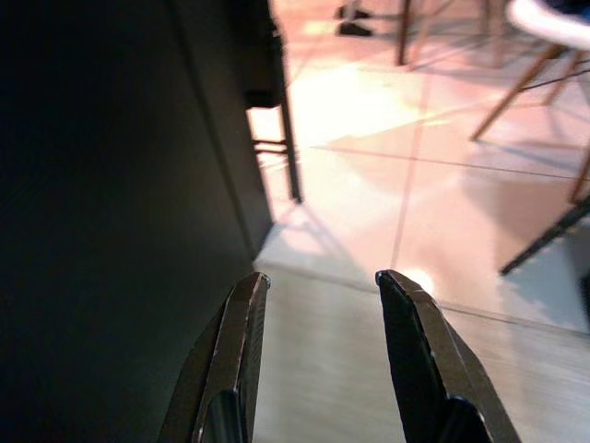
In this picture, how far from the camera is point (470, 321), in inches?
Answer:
33.7
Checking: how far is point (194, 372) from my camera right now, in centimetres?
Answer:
7.0
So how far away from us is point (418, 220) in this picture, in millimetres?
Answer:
1046
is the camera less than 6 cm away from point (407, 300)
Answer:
no
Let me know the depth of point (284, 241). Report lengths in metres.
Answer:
1.038
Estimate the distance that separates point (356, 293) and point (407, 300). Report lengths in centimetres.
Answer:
86.1
